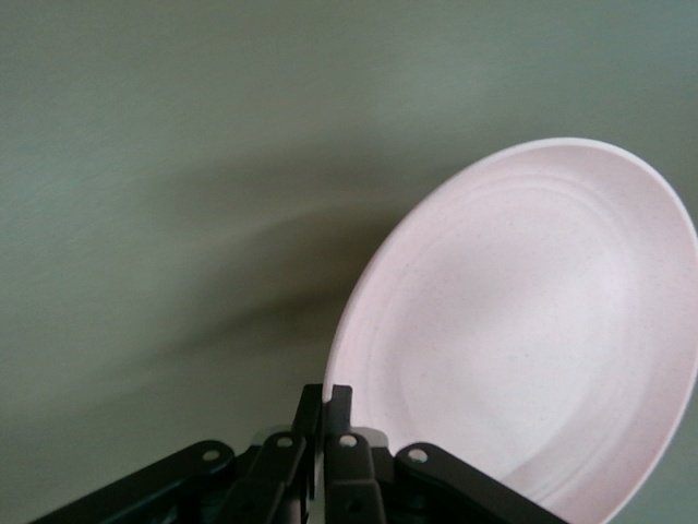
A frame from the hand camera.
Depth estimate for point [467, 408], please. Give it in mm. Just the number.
188
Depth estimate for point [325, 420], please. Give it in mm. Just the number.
136
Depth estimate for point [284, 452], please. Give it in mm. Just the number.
114
